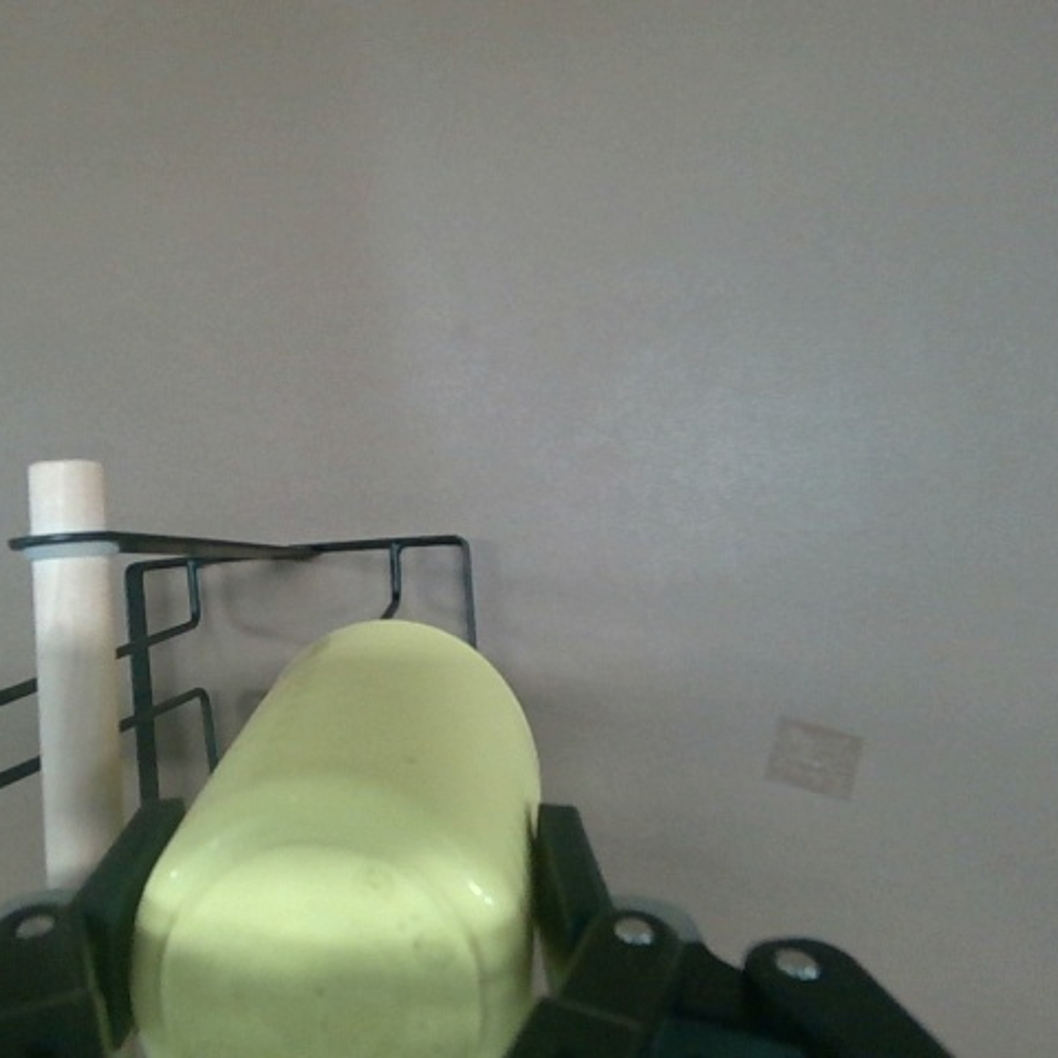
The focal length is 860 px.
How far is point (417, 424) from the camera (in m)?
0.33
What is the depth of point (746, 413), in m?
0.31
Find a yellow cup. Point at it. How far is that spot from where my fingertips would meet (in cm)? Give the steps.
Where the fingertips would meet: at (365, 843), depth ≈ 16.4 cm
Yellow cup: at (336, 909), depth ≈ 11.3 cm
Forward = object depth - fingertip depth = 11.3 - 16.4 = -5.1 cm
Right of the fingertips ≈ -0.1 cm
Down from the fingertips ≈ -1.0 cm
Total distance = sqrt(forward^2 + right^2 + down^2) = sqrt((-5.1)^2 + (-0.1)^2 + (-1.0)^2) = 5.2 cm
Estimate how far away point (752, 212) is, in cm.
31.3
